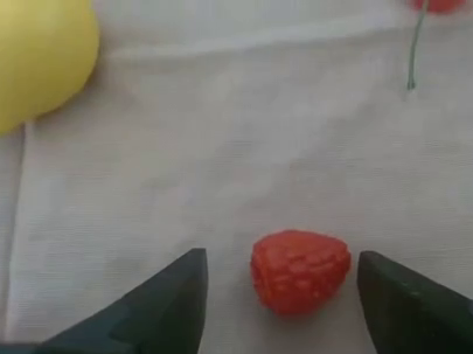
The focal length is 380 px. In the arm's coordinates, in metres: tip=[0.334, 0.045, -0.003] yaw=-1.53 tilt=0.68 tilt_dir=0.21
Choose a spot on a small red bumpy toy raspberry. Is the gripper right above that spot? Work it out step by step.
Small red bumpy toy raspberry: pixel (300, 270)
Spot straight below the gripper: (286, 274)
Error right in the picture ≈ 0.004 m
Error up in the picture ≈ 0.000 m
Picture right, in the arm's axes = (cos(yaw), sin(yaw)) = (cos(-1.53), sin(-1.53)) = (0.041, -0.999)
Picture up, in the arm's axes = (-sin(yaw), cos(yaw)) = (0.999, 0.041)
Move = error right × picture right + error up × picture up = 0.004 × (0.041, -0.999) + 0.000 × (0.999, 0.041) = (0.000, -0.004) m
Goal = tip + move = (0.334, 0.045) + (0.000, -0.004) = (0.334, 0.041) m
Length of the move = √(0.000² + (-0.004)²) = 0.004 m
Lined up (within 0.02 m)? 0.004 < 0.02, so yes
